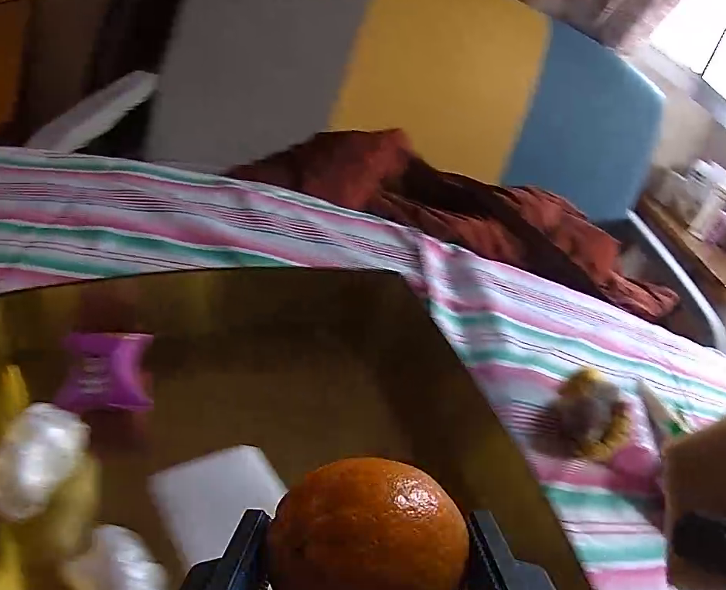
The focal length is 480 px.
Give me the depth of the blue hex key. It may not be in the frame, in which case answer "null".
null

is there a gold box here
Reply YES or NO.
YES

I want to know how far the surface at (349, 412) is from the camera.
28.7 centimetres

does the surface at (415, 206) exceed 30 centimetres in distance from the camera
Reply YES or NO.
YES

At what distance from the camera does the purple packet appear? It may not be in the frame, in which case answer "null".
22.4 centimetres

